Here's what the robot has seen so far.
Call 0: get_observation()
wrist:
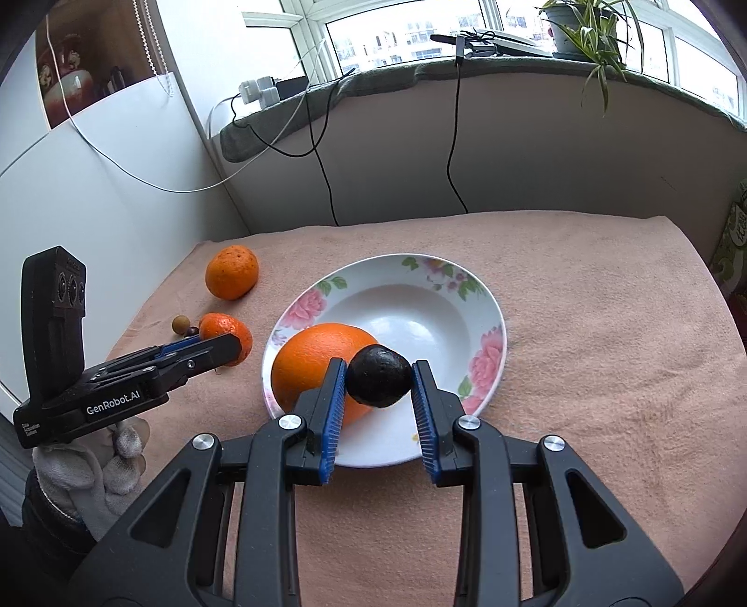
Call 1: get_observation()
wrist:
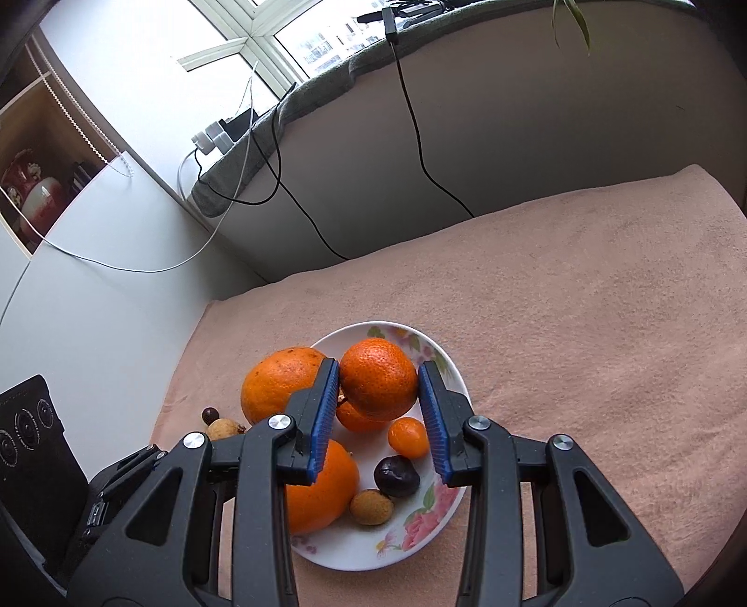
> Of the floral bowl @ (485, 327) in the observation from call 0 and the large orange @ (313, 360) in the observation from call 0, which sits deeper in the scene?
floral bowl
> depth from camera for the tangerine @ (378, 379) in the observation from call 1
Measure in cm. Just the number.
10.7
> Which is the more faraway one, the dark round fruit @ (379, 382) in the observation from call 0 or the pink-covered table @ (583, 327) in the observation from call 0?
pink-covered table
